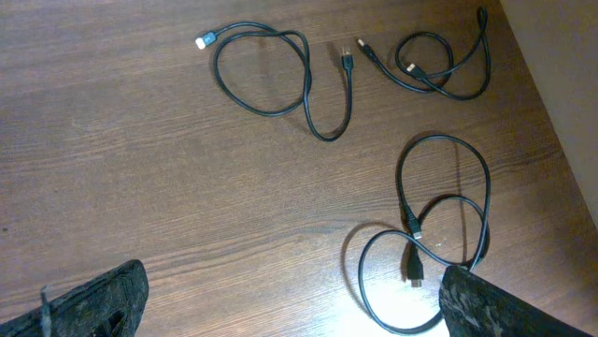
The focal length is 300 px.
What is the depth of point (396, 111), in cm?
46.6
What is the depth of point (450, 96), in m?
0.487
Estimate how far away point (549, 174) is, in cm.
49.2
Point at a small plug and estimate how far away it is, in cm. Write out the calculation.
Pixel: (414, 262)
Edges: (415, 246), (415, 286)
Span in pixels = 286 - 246 = 40 px
Actual span ~ 5.4 cm
Distance from the camera = focal length * actual span / span in pixels = 300 * 5.4 / 40 = 40.5 cm
